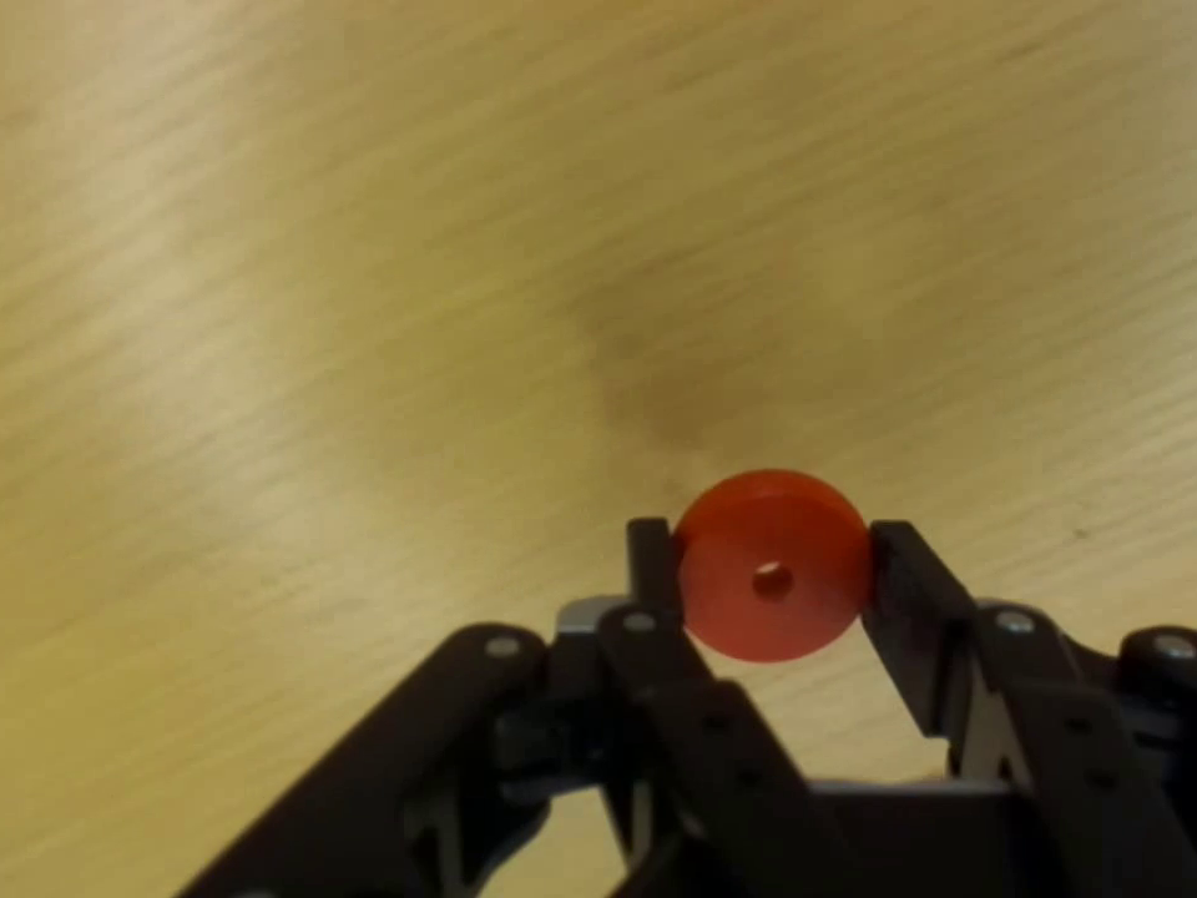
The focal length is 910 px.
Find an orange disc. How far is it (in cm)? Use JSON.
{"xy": [772, 543], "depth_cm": 15.9}
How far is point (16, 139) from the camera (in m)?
0.16
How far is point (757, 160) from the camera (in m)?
0.17
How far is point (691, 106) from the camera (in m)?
0.17
